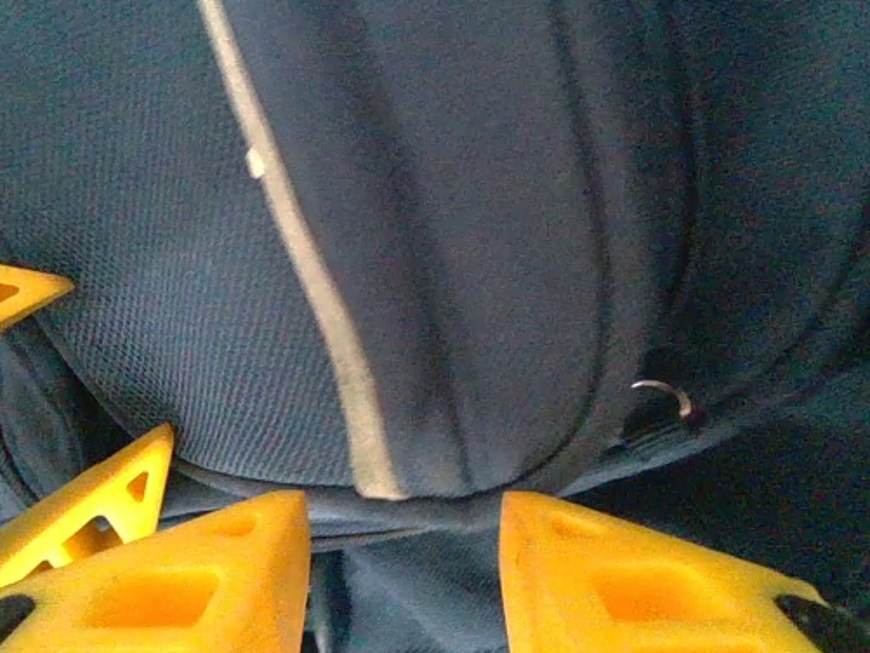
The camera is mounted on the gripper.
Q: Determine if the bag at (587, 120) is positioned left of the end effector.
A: no
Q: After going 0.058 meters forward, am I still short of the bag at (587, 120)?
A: no
